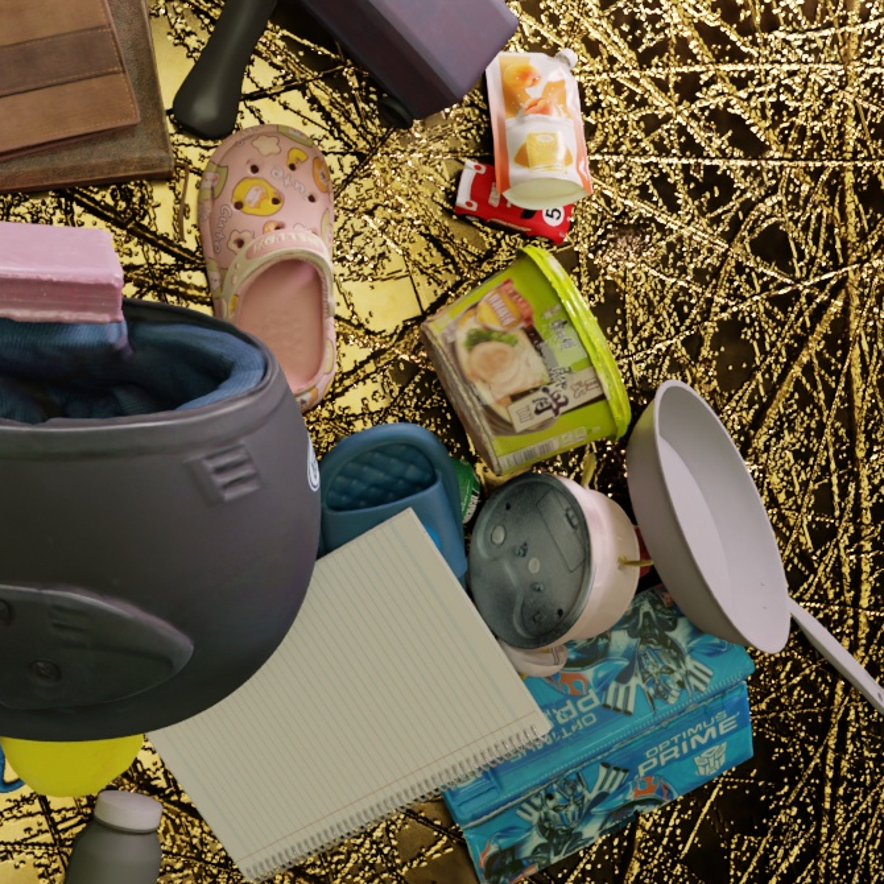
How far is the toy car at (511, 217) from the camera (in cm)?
87.0
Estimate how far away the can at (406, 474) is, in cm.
84.3
